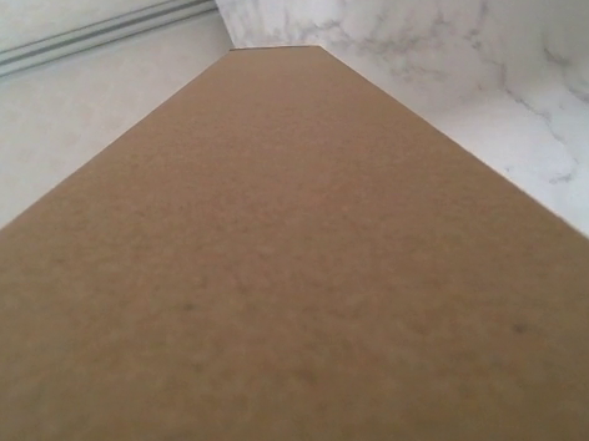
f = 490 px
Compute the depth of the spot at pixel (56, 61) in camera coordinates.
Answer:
approximately 79.4 centimeters
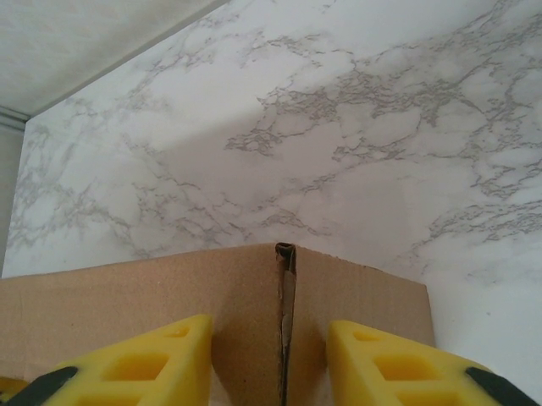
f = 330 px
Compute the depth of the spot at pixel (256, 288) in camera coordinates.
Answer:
approximately 8.8 centimeters
